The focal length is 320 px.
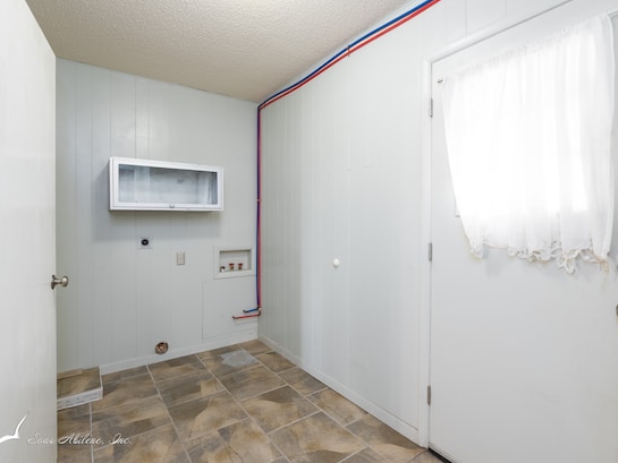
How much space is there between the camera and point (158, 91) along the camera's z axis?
290cm

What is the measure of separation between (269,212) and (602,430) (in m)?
2.70

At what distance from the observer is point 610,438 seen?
116cm

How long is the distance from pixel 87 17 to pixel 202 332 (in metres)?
2.62

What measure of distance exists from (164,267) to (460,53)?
2769 mm

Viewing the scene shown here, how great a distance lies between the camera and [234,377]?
2637 millimetres

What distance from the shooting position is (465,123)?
62.1 inches

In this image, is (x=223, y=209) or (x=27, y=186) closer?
(x=27, y=186)

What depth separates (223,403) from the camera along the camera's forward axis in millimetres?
2252

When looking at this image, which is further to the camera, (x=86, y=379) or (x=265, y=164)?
(x=265, y=164)

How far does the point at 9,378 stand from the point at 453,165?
1960 millimetres

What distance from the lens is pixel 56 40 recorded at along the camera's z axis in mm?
2251

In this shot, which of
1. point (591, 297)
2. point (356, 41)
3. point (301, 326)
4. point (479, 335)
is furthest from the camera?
point (301, 326)

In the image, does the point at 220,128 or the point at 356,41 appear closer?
the point at 356,41

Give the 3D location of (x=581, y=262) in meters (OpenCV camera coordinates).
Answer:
(1.04, 0.12, 1.24)

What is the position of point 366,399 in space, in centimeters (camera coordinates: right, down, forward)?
(39, 113, 217)

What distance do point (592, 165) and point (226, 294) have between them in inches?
117

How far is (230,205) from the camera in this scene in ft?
10.9

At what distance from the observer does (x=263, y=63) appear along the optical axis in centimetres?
261

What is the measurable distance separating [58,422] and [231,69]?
9.23ft

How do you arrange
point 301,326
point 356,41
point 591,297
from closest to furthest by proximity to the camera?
point 591,297
point 356,41
point 301,326

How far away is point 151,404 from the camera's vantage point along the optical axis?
225 cm

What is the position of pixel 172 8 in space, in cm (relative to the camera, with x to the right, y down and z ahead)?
(-81, -133, 192)
